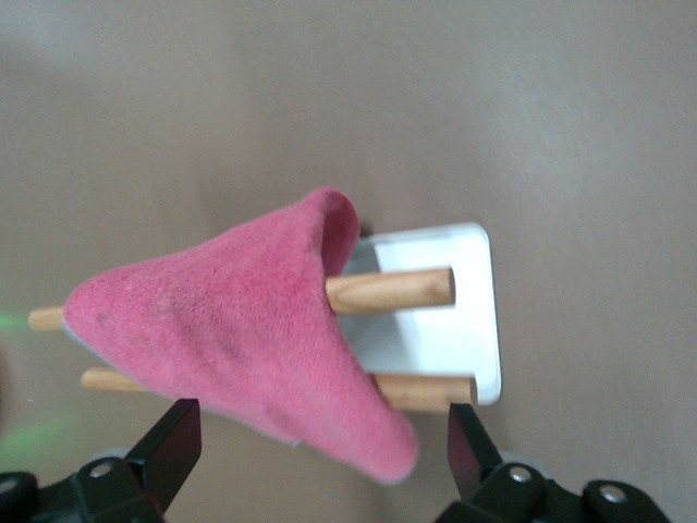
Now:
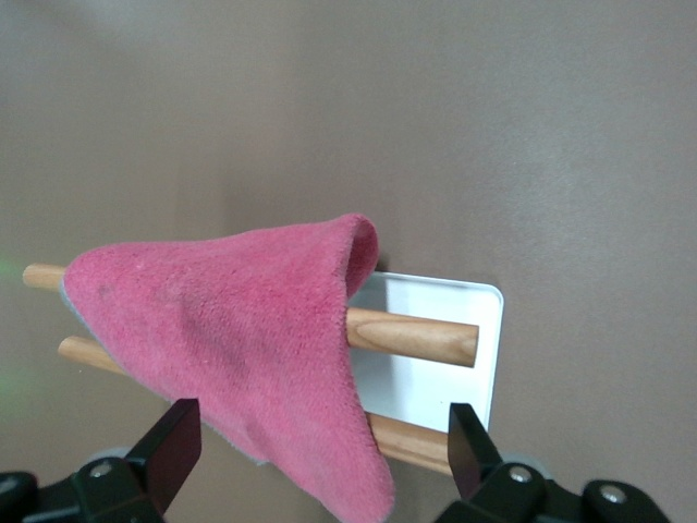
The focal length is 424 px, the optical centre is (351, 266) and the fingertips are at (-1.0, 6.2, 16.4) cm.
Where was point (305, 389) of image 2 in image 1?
[304, 364]
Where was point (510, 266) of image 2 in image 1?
[487, 200]
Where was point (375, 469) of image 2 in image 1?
[389, 423]
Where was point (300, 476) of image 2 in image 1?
[326, 446]
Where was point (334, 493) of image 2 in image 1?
[359, 452]
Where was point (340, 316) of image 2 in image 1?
[319, 288]
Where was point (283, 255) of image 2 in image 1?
[260, 244]
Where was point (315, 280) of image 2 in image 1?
[290, 260]
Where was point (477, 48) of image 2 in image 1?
out of view
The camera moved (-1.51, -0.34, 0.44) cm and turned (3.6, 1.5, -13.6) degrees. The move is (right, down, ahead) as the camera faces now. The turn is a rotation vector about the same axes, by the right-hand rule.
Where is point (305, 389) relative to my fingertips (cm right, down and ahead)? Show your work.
Match in image 1: (304, 364)
Lens distortion: small
Corrected for the turn = (304, 364) rotated by (-3.6, -1.5, 13.6) degrees = (267, 377)
Parallax in x = 267 - 305 = -38 px
Pixels from centre = 267 - 351 = -84 px
Depth = (focal length * move right - pixels from centre * move ahead) / parallax = (424 * (-1.51) - (-84) * 0.44) / (-38) = (-640.24 - (-36.96)) / (-38) = -603.28 / (-38) = 15.9 cm
Right of the camera = (x - centre x) * depth / focal length = (305 - 351) * 15.9 / 424 = -1.7 cm
Down from the camera = (y - centre y) * depth / focal length = (389 - 266) * 15.9 / 424 = 4.6 cm
From the fingertips = (right, down, depth) - fingertips = (-1.7, 4.6, 15.9) - (-1.0, 6.2, 16.4) = (-0.7, -1.6, -0.5) cm
Between the fingers? maybe
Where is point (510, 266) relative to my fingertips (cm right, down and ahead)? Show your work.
Match in image 1: (487, 200)
Lens distortion: small
Corrected for the turn = (487, 200) rotated by (-3.6, -1.5, 13.6) degrees = (483, 259)
Parallax in x = 483 - 510 = -27 px
Pixels from centre = 483 - 351 = 132 px
Depth = (focal length * move right - pixels from centre * move ahead) / parallax = (424 * (-1.51) - 132 * 0.44) / (-27) = (-640.24 - 58.08) / (-27) = -698.32 / (-27) = 25.9 cm
Right of the camera = (x - centre x) * depth / focal length = (510 - 351) * 25.9 / 424 = 9.7 cm
Down from the camera = (y - centre y) * depth / focal length = (266 - 266) * 25.9 / 424 = 0.0 cm
From the fingertips = (right, down, depth) - fingertips = (9.7, 0.0, 25.9) - (-1.0, 6.2, 16.4) = (10.7, -6.2, 9.5) cm
Between the fingers? no
